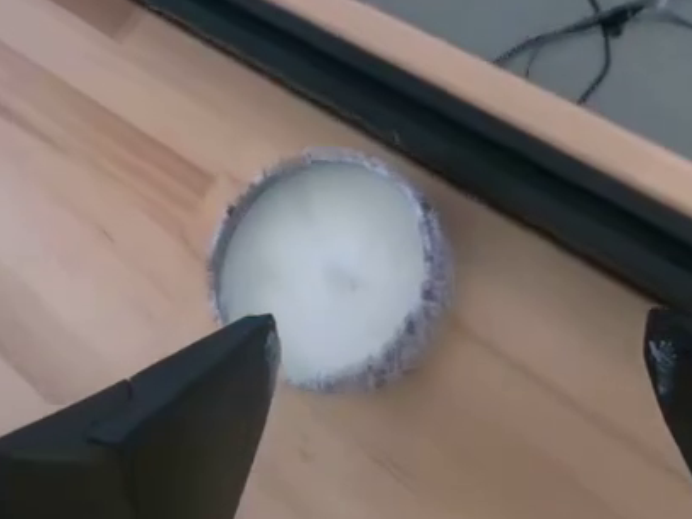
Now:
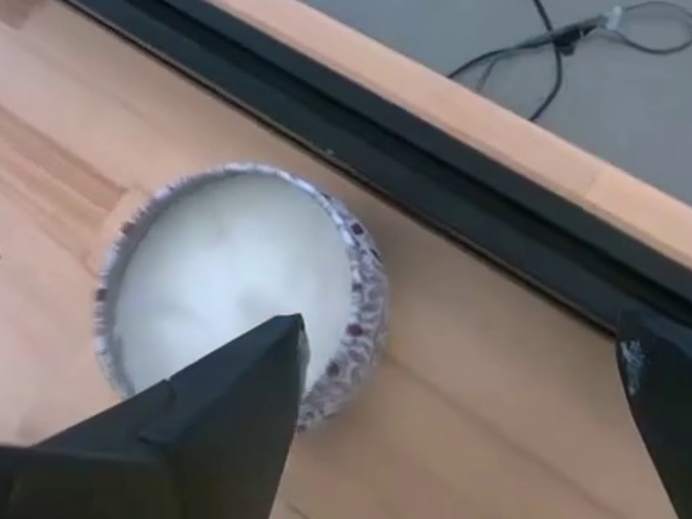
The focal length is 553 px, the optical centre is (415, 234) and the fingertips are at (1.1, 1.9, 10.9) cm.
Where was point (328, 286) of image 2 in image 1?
[402, 258]
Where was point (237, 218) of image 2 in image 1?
[323, 200]
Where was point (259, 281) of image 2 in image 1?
[340, 255]
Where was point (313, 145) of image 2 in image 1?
[384, 135]
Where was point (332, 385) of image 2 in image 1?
[409, 343]
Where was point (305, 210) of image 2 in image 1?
[381, 191]
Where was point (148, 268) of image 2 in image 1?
[246, 244]
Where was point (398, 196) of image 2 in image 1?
[463, 180]
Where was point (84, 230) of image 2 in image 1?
[181, 213]
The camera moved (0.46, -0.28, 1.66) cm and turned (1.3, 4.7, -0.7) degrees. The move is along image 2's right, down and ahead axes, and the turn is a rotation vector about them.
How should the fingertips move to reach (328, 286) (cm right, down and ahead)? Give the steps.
In image 1: (402, 258)
Lens distortion: small
Without the rotation = (402, 258) rotated by (-1.3, -4.7, 0.7) degrees = (356, 270)
Disparity in x = 356 - 328 = 28 px
Pixels from centre = 356 - 415 = -59 px
Depth = (focal length * move right - pixels from centre * move ahead) / disparity = (553 * 0.46 - (-59) * 1.66) / 28 = (254.38 - (-97.94)) / 28 = 352.32 / 28 = 12.6 cm
Right of the camera = (x - centre x) * depth / focal length = (328 - 415) * 12.6 / 553 = -2.0 cm
Down from the camera = (y - centre y) * depth / focal length = (286 - 234) * 12.6 / 553 = 1.2 cm
From the fingertips = (right, down, depth) - fingertips = (-2.0, 1.2, 12.6) - (1.1, 1.9, 10.9) = (-3.1, -0.7, 1.7) cm
Between the fingers? no
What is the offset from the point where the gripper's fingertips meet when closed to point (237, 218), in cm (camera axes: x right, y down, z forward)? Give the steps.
In image 1: (323, 200)
Lens distortion: small
Without the rotation = (323, 200) rotated by (-1.3, -4.7, 0.7) degrees = (276, 211)
Disparity in x = 276 - 237 = 39 px
Pixels from centre = 276 - 415 = -139 px
Depth = (focal length * move right - pixels from centre * move ahead) / disparity = (553 * 0.46 - (-139) * 1.66) / 39 = (254.38 - (-230.74)) / 39 = 485.12 / 39 = 12.4 cm
Right of the camera = (x - centre x) * depth / focal length = (237 - 415) * 12.4 / 553 = -4.0 cm
Down from the camera = (y - centre y) * depth / focal length = (218 - 234) * 12.4 / 553 = -0.4 cm
From the fingertips = (right, down, depth) - fingertips = (-4.0, -0.4, 12.4) - (1.1, 1.9, 10.9) = (-5.1, -2.3, 1.5) cm
Between the fingers? no
